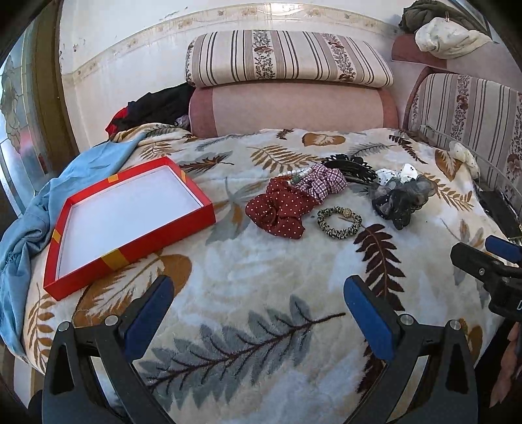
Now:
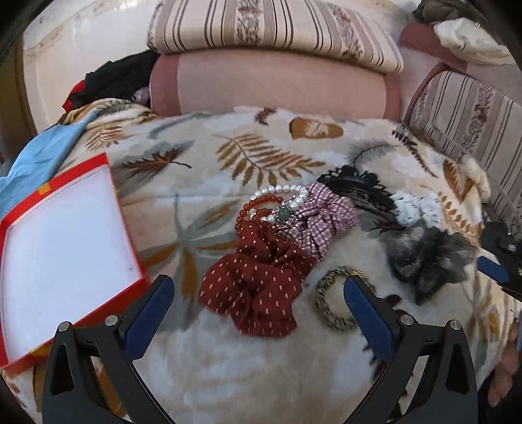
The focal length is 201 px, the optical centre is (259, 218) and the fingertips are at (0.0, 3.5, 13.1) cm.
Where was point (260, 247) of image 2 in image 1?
[281, 188]
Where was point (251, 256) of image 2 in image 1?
[276, 194]
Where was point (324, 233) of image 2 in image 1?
[321, 186]
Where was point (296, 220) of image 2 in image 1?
[304, 183]
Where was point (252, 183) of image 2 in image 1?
[276, 171]
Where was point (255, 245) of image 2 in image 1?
[278, 187]
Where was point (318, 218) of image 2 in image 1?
[317, 179]
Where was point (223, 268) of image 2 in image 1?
[259, 198]
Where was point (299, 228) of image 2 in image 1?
[306, 187]
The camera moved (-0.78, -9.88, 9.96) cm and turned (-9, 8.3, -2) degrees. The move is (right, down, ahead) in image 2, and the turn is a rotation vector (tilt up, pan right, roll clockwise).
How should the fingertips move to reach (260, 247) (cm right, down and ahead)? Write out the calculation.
In image 1: (281, 188)
Lens distortion: small
With the camera's turn undone = (281, 188) rotated by (9, -8.3, 2) degrees = (254, 155)
Disparity in y = 155 - 247 = -92 px
Pixels from centre = 155 - 218 = -63 px
Depth = (focal length * move down - pixels from centre * move ahead) / disparity = (201 * (-9.88) - (-63) * 9.96) / (-92) = (-1985.88 - (-627.48)) / (-92) = -1358.4 / (-92) = 14.8 cm
Right of the camera = (x - centre x) * depth / focal length = (260 - 259) * 14.8 / 201 = 0.1 cm
Down from the camera = (y - centre y) * depth / focal length = (247 - 218) * 14.8 / 201 = 2.1 cm
Offset = (right, down, depth) - fingertips = (0.1, 2.1, 14.8) - (0.0, 3.5, 13.1) = (0.1, -1.4, 1.7) cm
Would the fingertips close on that exact spot? no
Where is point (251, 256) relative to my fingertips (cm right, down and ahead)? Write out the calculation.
In image 1: (276, 194)
Lens distortion: small
With the camera's turn undone = (276, 194) rotated by (9, -8.3, 2) degrees = (248, 161)
Disparity in y = 161 - 256 = -95 px
Pixels from centre = 161 - 218 = -57 px
Depth = (focal length * move down - pixels from centre * move ahead) / disparity = (201 * (-9.88) - (-57) * 9.96) / (-95) = (-1985.88 - (-567.72)) / (-95) = -1418.16 / (-95) = 14.9 cm
Right of the camera = (x - centre x) * depth / focal length = (251 - 259) * 14.9 / 201 = -0.6 cm
Down from the camera = (y - centre y) * depth / focal length = (256 - 218) * 14.9 / 201 = 2.8 cm
Offset = (right, down, depth) - fingertips = (-0.6, 2.8, 14.9) - (0.0, 3.5, 13.1) = (-0.6, -0.7, 1.8) cm
Would the fingertips close on that exact spot? no
